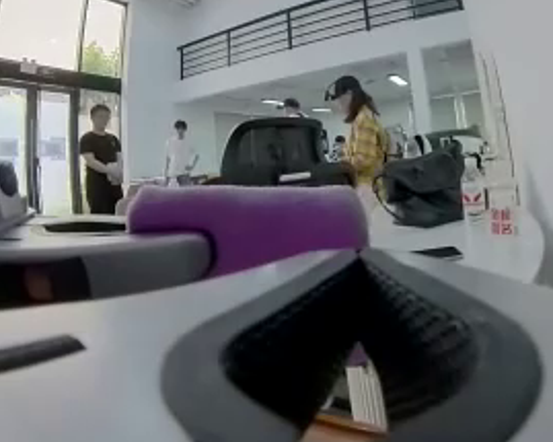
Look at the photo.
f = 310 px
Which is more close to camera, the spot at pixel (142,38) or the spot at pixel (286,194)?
The spot at pixel (286,194)
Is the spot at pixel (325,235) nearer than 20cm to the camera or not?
Yes
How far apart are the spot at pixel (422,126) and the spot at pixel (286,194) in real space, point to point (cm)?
Approximately 400cm
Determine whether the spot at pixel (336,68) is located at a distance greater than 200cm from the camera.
Yes
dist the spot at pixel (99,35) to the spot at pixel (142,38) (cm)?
Approximately 78cm
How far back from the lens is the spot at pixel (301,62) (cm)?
Approximately 437cm
